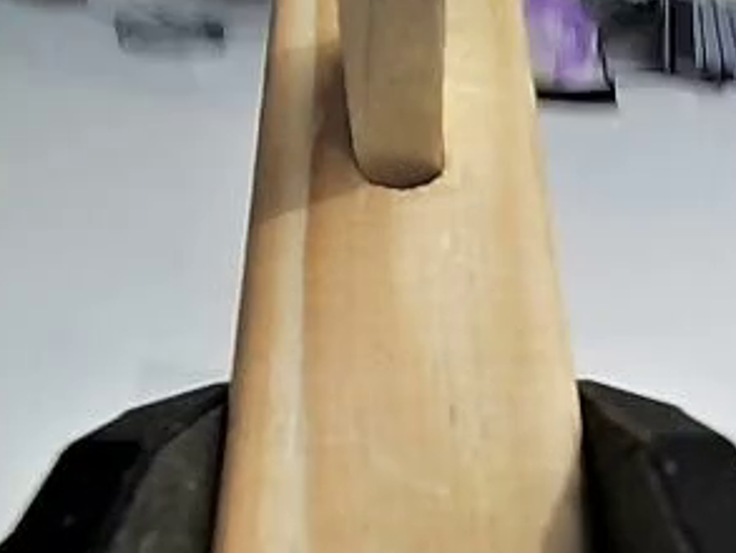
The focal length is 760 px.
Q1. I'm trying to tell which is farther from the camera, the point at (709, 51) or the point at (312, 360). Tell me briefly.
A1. The point at (709, 51), I'd say.

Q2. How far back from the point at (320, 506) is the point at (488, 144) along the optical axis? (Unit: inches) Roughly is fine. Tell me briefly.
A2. 1 inch farther.

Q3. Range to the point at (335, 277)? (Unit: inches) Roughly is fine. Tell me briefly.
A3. About 4 inches from the camera.

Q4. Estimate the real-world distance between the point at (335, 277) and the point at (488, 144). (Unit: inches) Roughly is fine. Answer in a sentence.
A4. I get 1 inch.

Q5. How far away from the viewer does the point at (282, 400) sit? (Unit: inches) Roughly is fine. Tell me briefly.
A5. 3 inches from the camera.

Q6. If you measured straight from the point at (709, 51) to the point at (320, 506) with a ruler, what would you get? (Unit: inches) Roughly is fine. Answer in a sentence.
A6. The distance is about 33 inches.

